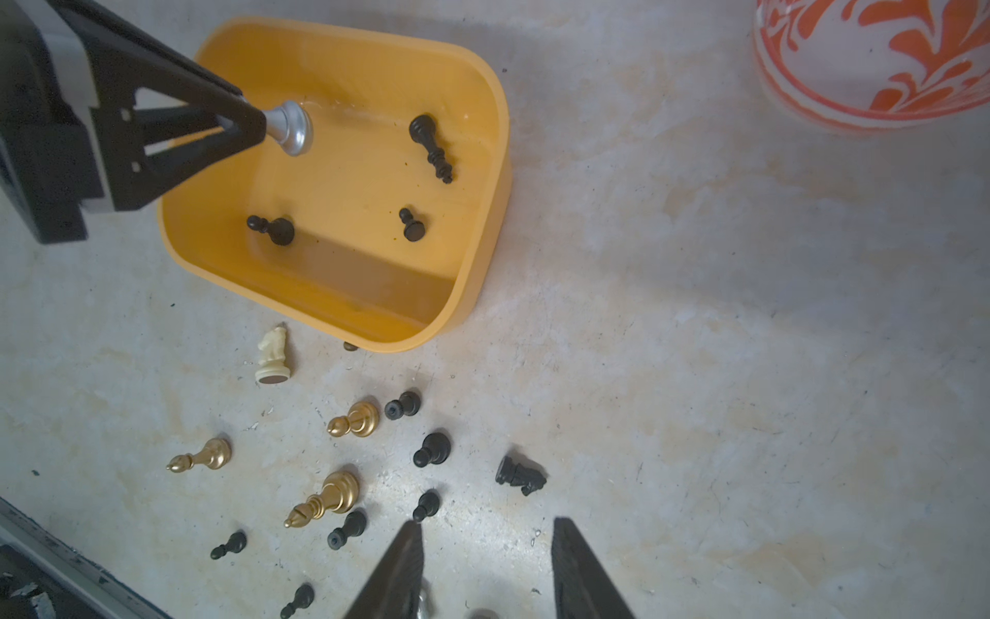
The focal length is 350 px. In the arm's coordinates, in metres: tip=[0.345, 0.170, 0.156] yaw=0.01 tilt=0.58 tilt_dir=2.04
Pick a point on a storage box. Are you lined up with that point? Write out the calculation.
Storage box: pixel (375, 283)
Spot straight below the gripper: (551, 416)
Error right in the image: about -0.134 m
Error up in the image: about 0.087 m
Image right, in the arm's axes = (cos(yaw), sin(yaw)) = (cos(0.01), sin(0.01)) = (1.000, 0.010)
Image up, in the arm's axes = (-sin(yaw), cos(yaw)) = (-0.010, 1.000)
Move = error right * image right + error up * image up = -0.134 * (1.000, 0.010) + 0.087 * (-0.010, 1.000) = (-0.135, 0.086) m
New position = tip + move = (0.345, 0.170) + (-0.135, 0.086) = (0.210, 0.256) m
Distance to move = sqrt((-0.135)^2 + 0.086^2) = 0.160 m
Lined up (within 0.02 m)? 0.160 >= 0.02, so no
